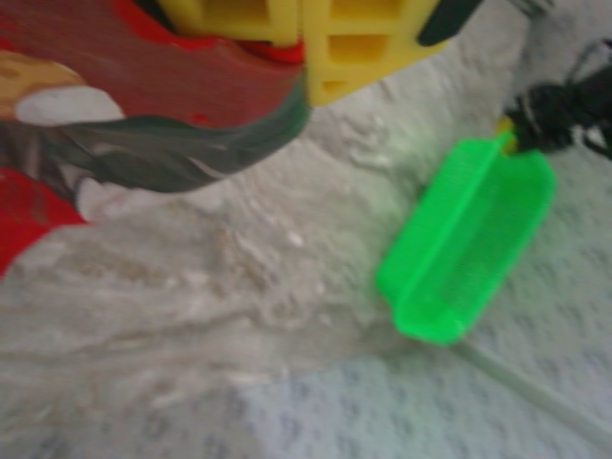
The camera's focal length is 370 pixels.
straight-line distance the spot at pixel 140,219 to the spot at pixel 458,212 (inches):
17
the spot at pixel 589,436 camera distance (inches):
26
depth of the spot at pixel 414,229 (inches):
25
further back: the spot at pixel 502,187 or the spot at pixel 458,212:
spot at pixel 502,187
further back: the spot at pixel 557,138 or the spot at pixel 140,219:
spot at pixel 557,138
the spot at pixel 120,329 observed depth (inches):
18
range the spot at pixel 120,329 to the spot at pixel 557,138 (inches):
25
